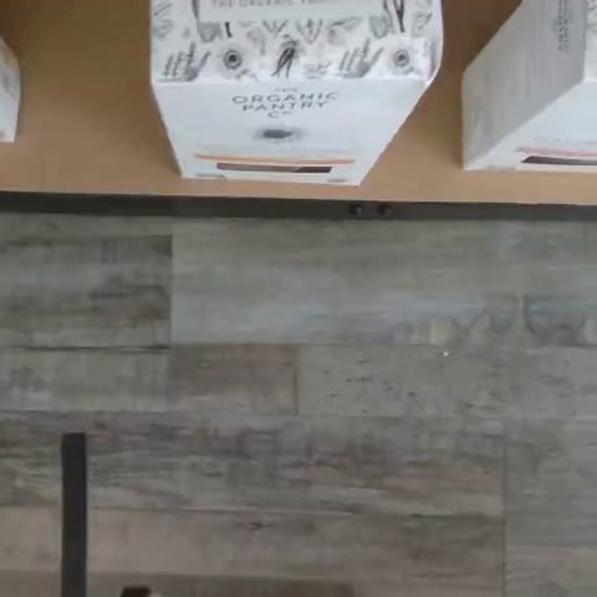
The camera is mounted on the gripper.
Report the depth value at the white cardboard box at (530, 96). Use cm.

37.9

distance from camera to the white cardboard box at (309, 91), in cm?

33.4

